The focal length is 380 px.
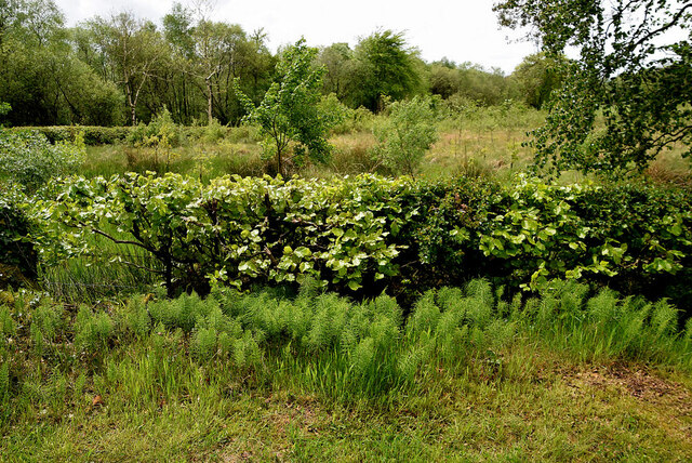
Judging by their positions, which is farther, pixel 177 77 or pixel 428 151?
pixel 177 77

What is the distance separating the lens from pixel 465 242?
3658 millimetres

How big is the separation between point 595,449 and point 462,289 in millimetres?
1852

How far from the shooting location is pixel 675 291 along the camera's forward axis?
346 centimetres

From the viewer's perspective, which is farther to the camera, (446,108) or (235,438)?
(446,108)

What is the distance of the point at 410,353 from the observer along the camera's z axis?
98.5 inches

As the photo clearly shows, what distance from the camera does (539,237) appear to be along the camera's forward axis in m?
3.40

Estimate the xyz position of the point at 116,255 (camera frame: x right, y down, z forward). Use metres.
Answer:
(-2.61, 0.28, 4.29)

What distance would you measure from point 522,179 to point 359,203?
1664 millimetres

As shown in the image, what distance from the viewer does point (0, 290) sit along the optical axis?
3752 millimetres

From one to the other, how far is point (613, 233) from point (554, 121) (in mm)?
1945

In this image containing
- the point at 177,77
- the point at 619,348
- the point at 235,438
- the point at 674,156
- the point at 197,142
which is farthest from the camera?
the point at 177,77

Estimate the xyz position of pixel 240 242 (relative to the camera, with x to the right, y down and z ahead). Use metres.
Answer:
(-1.05, 0.11, 3.76)

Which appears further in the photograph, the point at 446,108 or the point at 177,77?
the point at 177,77

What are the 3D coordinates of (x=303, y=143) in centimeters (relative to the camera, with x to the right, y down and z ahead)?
(-93, -192, 823)

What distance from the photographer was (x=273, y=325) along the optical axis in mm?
2729

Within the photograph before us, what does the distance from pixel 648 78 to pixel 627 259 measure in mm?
2539

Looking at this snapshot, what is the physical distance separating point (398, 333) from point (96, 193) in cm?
311

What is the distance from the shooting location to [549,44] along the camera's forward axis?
4.89 meters

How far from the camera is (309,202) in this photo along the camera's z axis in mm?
3652

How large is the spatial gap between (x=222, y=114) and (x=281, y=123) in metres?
31.3

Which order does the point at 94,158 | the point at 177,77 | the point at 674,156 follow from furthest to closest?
the point at 177,77, the point at 94,158, the point at 674,156

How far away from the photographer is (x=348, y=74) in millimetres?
30766
